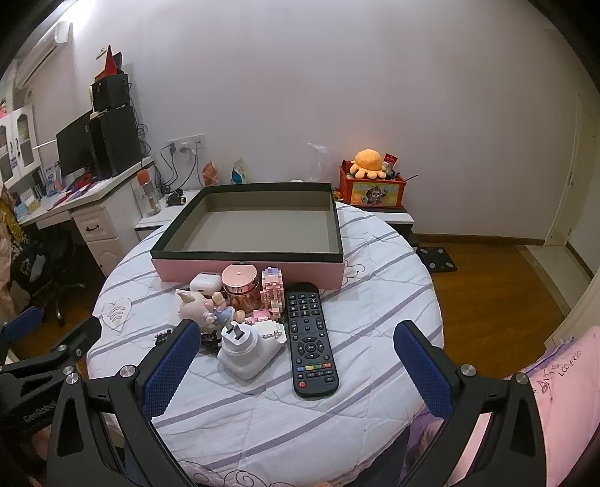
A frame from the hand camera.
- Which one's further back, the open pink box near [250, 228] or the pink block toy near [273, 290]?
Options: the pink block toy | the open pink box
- the open pink box
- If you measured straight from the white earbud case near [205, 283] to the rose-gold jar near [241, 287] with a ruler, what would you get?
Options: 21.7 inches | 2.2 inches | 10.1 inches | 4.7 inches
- 2.2 inches
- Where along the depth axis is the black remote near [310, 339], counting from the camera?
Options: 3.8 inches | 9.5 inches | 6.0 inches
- 9.5 inches
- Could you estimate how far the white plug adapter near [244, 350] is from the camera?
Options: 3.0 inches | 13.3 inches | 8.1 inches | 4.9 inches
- 8.1 inches
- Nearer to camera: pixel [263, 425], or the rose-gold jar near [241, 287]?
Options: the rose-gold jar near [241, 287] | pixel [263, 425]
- pixel [263, 425]
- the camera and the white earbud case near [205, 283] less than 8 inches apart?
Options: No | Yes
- No
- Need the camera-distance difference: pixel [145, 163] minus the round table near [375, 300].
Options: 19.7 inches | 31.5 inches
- 31.5 inches
